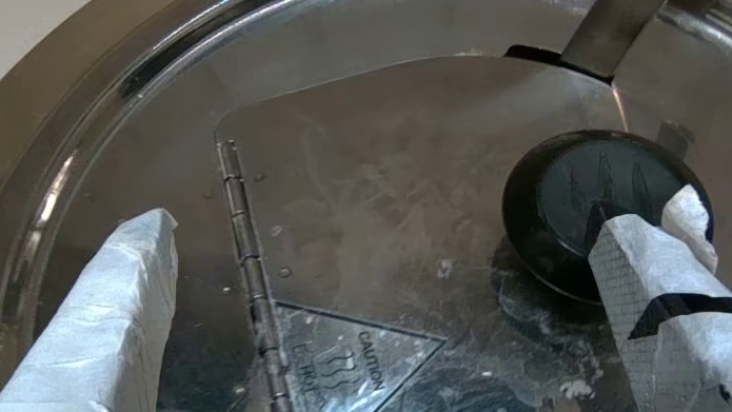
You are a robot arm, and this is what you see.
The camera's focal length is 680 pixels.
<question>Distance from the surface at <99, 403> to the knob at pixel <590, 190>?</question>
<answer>10.9 cm</answer>
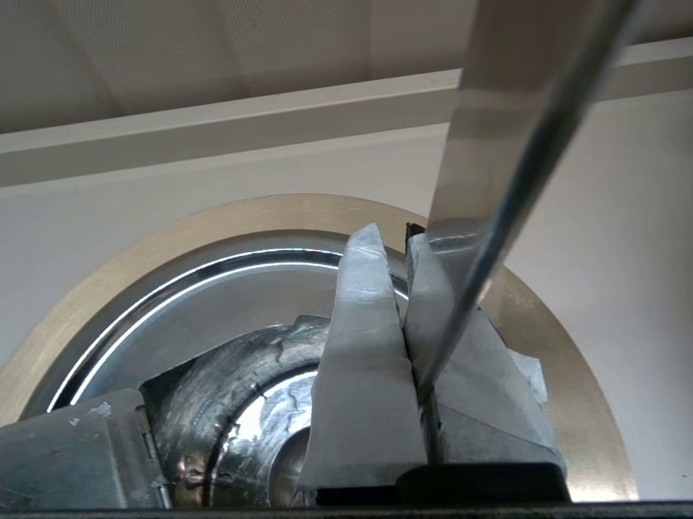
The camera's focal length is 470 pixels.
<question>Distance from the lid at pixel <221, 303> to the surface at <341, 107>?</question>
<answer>13.3 cm</answer>
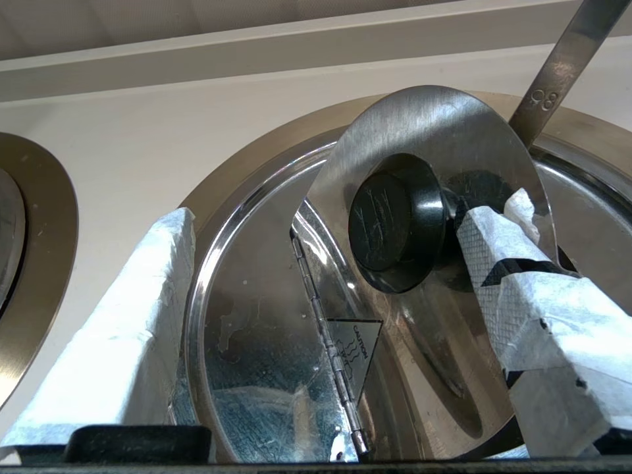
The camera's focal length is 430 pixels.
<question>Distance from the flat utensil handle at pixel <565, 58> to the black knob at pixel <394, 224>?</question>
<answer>12.3 cm</answer>
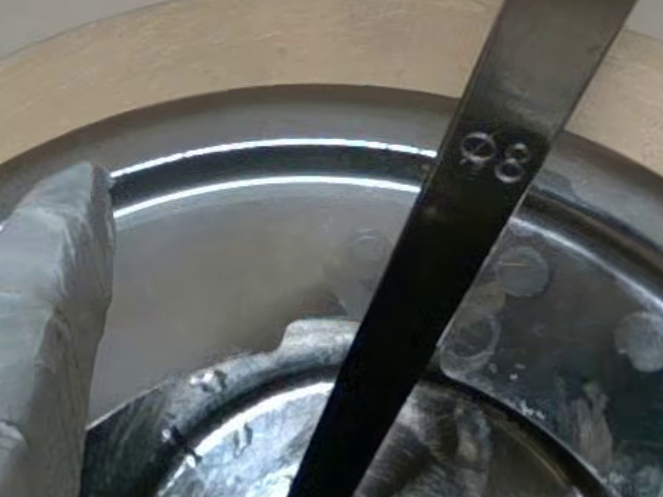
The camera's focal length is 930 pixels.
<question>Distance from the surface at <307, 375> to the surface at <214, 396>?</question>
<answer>1.8 cm</answer>
